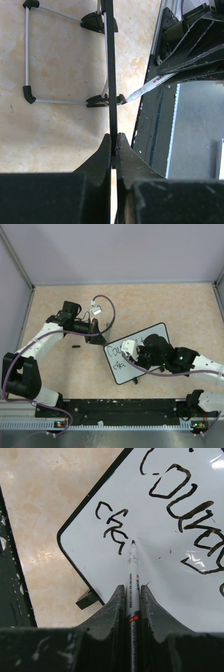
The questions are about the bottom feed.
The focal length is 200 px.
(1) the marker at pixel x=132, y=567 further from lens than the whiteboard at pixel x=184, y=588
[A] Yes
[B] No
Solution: [B]
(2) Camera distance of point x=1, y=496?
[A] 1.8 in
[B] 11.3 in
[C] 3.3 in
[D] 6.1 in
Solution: [B]
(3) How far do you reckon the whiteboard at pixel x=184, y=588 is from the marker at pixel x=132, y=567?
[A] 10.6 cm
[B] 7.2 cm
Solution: [B]
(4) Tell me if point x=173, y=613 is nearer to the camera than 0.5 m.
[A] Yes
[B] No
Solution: [A]
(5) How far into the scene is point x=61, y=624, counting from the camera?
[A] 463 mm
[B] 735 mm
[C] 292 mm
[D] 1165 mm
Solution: [C]
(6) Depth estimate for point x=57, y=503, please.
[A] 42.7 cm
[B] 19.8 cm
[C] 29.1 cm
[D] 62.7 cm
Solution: [C]
